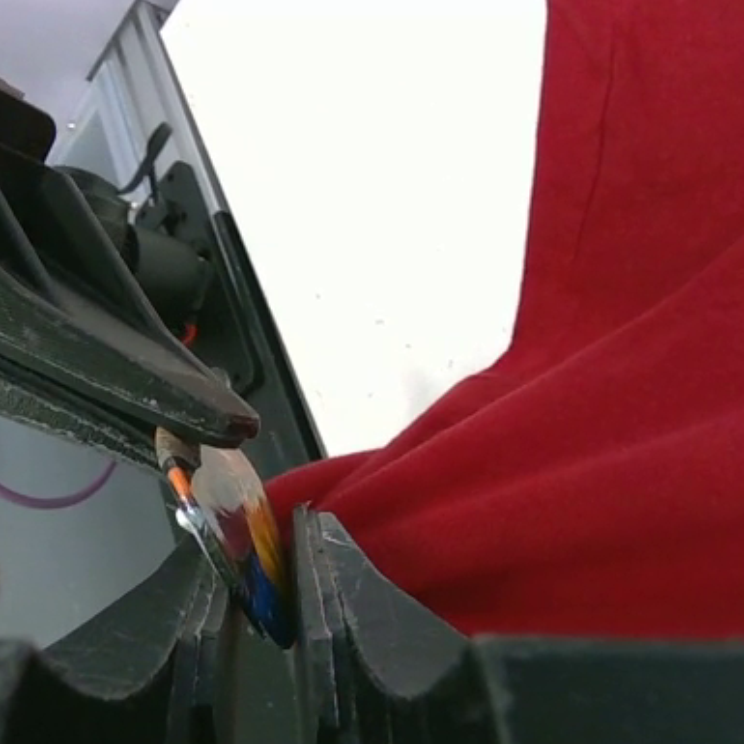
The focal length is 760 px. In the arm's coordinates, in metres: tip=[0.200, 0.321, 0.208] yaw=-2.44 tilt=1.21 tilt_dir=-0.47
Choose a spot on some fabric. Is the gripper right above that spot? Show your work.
Fabric: pixel (667, 470)
Where the gripper would land: (621, 506)
Gap right in the image: about 0.016 m
Gap up in the image: about 0.011 m
Image right, in the arm's axes = (cos(yaw), sin(yaw)) = (cos(-2.44), sin(-2.44)) = (-0.764, -0.645)
Image up, in the arm's axes = (-sin(yaw), cos(yaw)) = (0.645, -0.764)
Move = gap right * image right + gap up * image up = 0.016 * (-0.764, -0.645) + 0.011 * (0.645, -0.764) = (-0.005, -0.019) m
Goal = tip + move = (0.200, 0.321) + (-0.005, -0.019) = (0.195, 0.302) m
Length of the move = sqrt((-0.005)^2 + (-0.019)^2) = 0.01965 m
Lined up (within 0.02 m)? 0.01965 < 0.02, so yes
